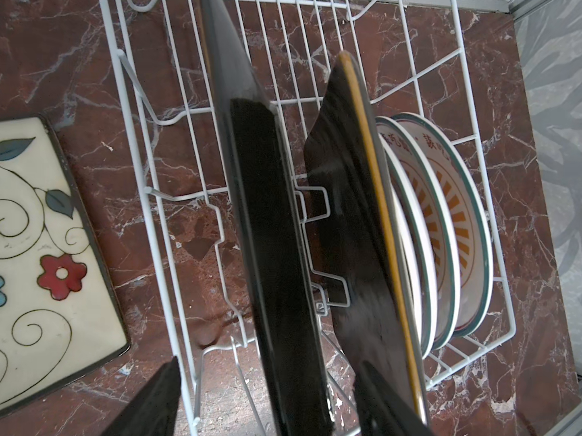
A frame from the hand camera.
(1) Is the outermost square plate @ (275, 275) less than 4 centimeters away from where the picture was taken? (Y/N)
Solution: N
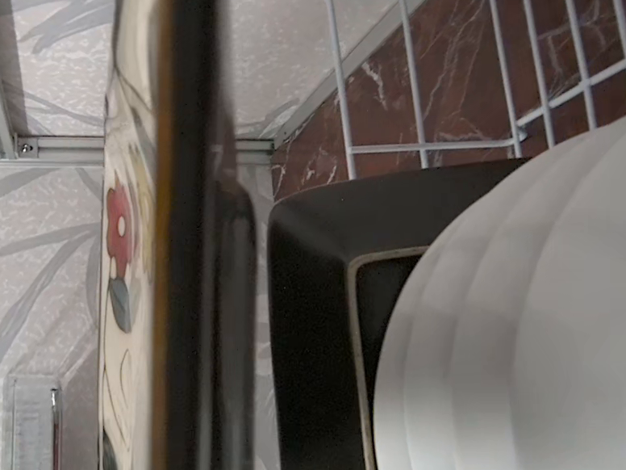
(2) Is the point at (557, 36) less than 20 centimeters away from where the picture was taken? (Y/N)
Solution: N
